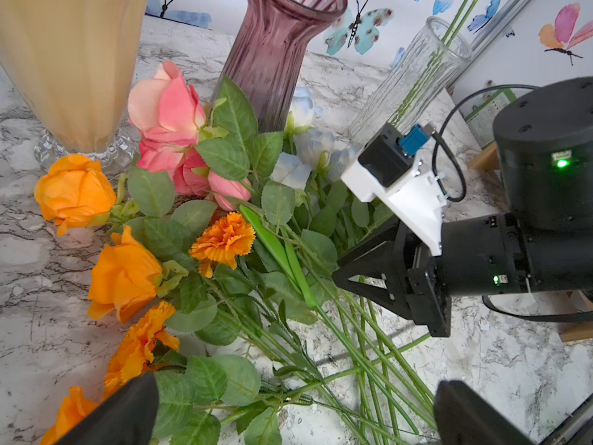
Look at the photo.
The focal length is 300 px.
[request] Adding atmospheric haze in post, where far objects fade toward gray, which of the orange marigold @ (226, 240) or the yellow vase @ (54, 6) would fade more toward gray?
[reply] The orange marigold
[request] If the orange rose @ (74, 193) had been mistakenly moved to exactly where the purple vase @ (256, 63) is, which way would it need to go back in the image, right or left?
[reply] Left
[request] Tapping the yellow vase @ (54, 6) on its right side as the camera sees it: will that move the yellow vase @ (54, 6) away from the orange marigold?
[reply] Yes
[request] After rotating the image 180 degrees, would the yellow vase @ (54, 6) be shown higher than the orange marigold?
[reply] No
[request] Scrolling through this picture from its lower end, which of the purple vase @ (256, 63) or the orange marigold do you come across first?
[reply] The orange marigold
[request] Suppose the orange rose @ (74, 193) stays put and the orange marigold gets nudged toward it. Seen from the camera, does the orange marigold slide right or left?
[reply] Left
